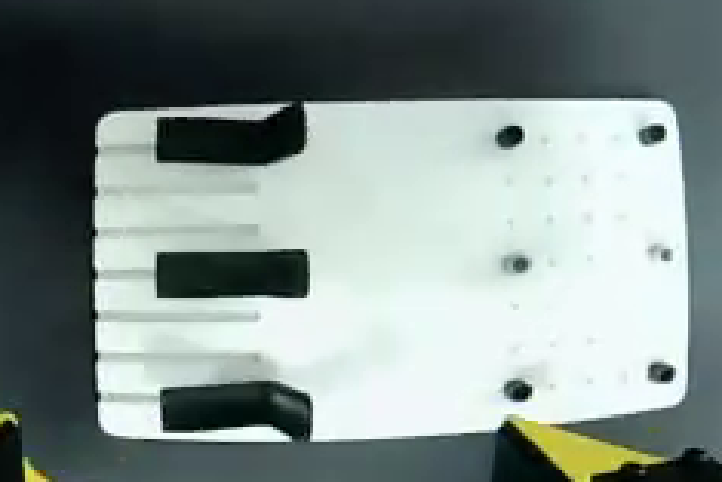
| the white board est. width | 15.9 cm. |
